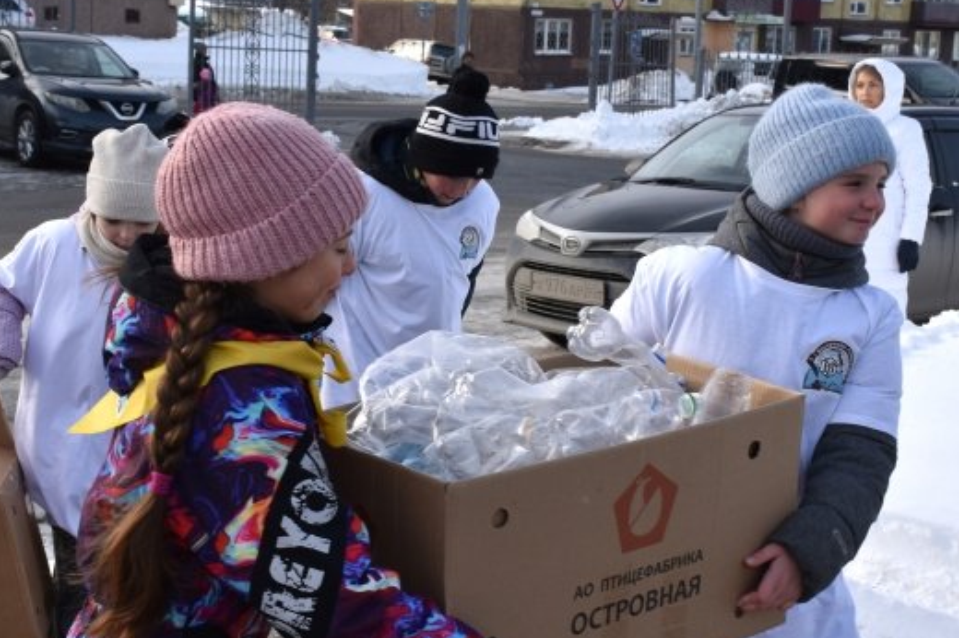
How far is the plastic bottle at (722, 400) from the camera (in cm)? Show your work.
Opposite edges: (695, 396), (751, 396)
True span: about 9.5 cm
Span in pixels = 751 - 695 = 56 px
Focal length: about 1460 px
Depth = focal length * true span / span in pixels = 1460 * 9.5 / 56 = 247.7 cm
